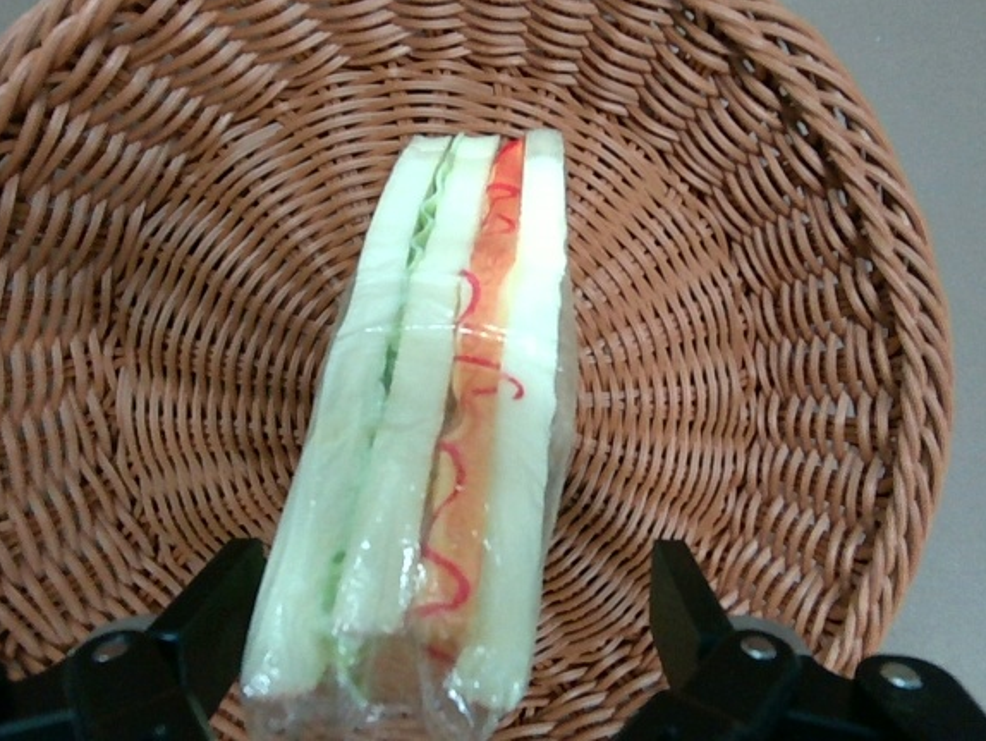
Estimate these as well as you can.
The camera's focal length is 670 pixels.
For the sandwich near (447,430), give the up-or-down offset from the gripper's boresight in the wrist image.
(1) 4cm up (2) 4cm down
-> 1
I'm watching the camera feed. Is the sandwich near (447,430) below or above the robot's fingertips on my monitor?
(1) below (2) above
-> 2
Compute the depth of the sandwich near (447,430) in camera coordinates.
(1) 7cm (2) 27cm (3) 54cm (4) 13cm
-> 4
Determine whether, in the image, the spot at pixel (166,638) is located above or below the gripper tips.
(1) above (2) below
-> 2
